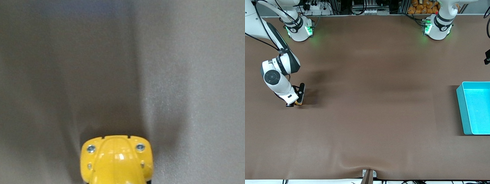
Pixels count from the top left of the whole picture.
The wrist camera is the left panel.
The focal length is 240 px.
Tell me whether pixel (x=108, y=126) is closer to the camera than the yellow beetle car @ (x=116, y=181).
No
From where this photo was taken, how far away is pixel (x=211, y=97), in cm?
15.4 centimeters
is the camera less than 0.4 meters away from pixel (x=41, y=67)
Yes
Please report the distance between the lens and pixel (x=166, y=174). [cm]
16.4 centimeters
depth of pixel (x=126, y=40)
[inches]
5.8 inches
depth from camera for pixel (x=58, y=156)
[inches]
6.4 inches
